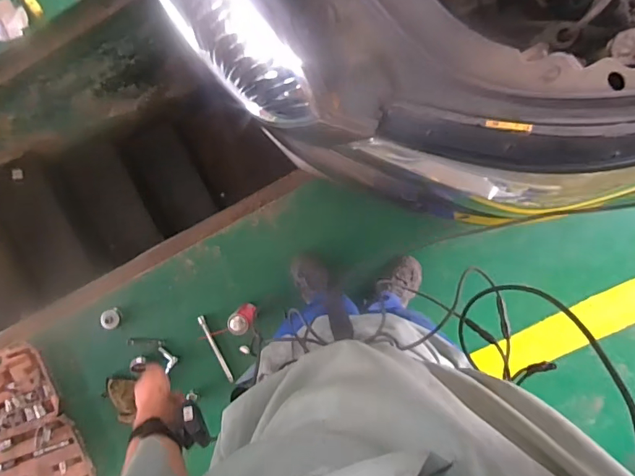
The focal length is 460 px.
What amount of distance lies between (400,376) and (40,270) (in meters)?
2.252

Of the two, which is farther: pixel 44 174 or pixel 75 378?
pixel 44 174

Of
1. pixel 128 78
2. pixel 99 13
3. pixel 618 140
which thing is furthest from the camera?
pixel 128 78

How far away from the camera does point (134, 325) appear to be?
59.55 inches

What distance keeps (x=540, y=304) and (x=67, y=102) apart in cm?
193.5

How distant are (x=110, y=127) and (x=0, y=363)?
1169 millimetres

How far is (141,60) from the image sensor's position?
1968 mm

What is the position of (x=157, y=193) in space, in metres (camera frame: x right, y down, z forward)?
(-0.891, -0.248, 2.476)

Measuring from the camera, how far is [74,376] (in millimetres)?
1511

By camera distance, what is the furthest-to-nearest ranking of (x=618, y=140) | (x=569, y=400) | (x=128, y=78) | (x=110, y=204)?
(x=110, y=204) → (x=128, y=78) → (x=569, y=400) → (x=618, y=140)

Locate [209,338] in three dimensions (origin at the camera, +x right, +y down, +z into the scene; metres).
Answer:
(-0.361, 0.334, 1.494)

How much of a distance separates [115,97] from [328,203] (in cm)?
124.1

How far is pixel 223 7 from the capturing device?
2.688ft

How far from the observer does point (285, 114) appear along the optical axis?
0.912m

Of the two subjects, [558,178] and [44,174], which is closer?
[558,178]

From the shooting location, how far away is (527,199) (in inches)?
31.86

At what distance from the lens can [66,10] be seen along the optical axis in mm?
1530

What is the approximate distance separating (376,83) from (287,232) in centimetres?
82.1

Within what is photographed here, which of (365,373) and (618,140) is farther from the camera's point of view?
(618,140)

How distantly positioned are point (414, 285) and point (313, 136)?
626mm

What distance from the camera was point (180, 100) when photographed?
2.350 meters

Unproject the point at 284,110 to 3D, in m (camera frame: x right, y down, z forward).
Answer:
(-0.068, -0.252, 0.903)

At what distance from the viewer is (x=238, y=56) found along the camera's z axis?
853 mm
